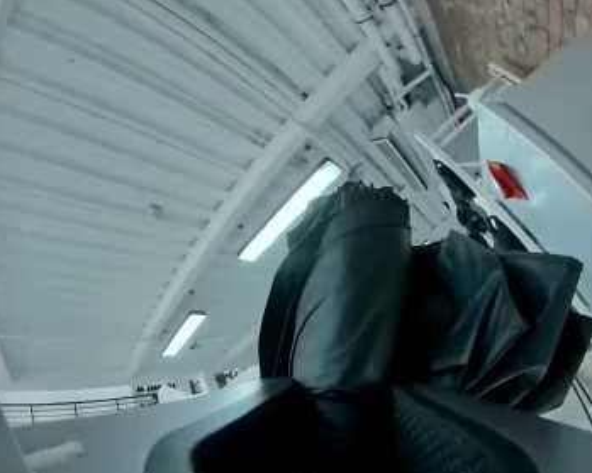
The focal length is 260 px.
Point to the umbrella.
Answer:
(351, 290)

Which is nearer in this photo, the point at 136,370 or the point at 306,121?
the point at 306,121

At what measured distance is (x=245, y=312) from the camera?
3817 millimetres

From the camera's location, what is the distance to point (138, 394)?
5144 mm

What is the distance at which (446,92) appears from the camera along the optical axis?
166.9 cm

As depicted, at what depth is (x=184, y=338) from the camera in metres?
3.06

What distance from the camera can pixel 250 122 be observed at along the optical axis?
1.84 meters

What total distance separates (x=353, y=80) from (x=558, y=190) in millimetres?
1566

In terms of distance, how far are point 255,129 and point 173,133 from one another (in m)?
0.58

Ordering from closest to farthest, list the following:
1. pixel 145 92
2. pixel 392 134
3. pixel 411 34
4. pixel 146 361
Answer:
pixel 411 34
pixel 145 92
pixel 392 134
pixel 146 361

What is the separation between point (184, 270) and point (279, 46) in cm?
213.9

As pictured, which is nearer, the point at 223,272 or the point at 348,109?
the point at 348,109

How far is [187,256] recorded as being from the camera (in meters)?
2.56

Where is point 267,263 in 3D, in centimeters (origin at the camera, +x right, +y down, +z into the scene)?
(-35.7, 32.8, 316.8)

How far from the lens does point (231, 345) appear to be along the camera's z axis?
445.7cm

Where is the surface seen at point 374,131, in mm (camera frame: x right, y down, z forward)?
(654, -935, 2105)

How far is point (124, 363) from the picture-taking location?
360.5 cm

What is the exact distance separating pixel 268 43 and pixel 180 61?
1.786ft
